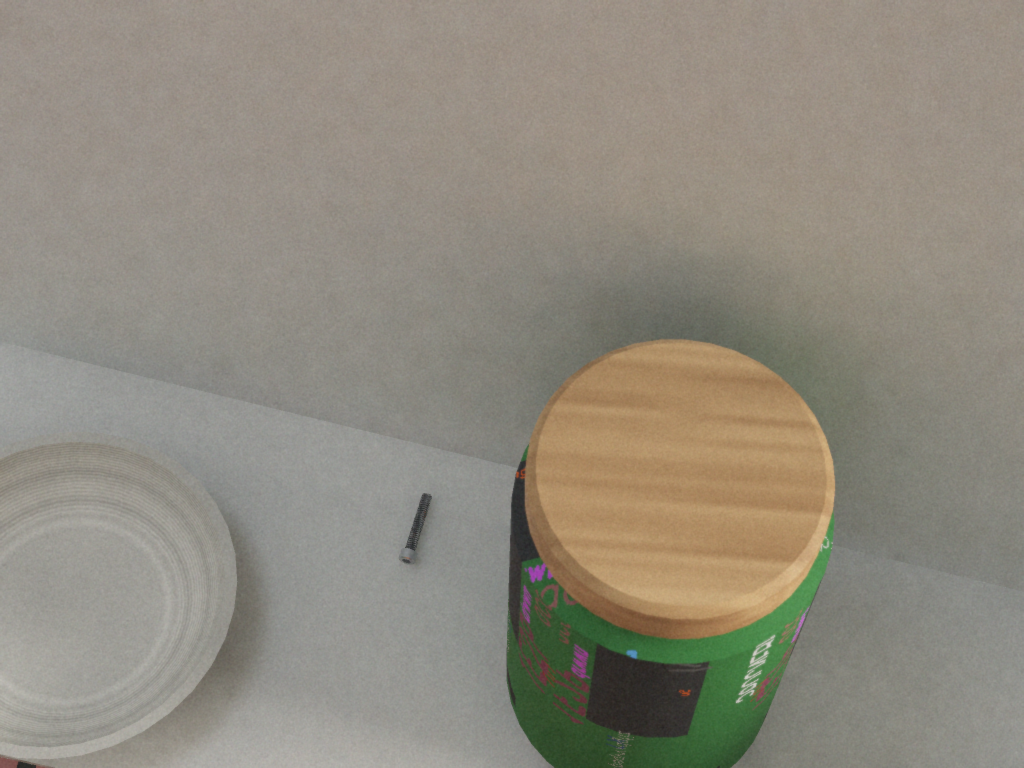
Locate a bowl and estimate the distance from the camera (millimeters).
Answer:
(103, 591), 506 millimeters

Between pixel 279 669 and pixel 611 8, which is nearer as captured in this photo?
pixel 611 8

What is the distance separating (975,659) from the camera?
1.656 feet

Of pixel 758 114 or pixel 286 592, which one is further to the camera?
pixel 286 592

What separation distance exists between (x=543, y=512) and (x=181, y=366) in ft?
0.576

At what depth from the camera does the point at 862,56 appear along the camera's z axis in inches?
13.51

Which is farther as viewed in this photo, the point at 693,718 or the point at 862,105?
the point at 693,718

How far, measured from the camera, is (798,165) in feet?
1.234

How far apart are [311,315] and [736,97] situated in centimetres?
15.6

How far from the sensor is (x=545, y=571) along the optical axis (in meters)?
0.398

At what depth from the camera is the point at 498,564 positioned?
20.31 inches

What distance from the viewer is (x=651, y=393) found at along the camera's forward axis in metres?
0.399

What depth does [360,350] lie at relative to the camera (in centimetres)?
49.3

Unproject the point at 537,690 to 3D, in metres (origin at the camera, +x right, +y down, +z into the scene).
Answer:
(0.006, 0.072, 0.448)

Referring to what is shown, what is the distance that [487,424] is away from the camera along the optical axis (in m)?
0.511

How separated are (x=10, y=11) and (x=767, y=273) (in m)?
0.169

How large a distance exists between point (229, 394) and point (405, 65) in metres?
0.178

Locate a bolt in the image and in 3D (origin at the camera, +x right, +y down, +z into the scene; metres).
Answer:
(415, 531), at (-0.026, 0.040, 0.516)

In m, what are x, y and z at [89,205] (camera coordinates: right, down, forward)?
(-0.102, -0.043, 0.464)
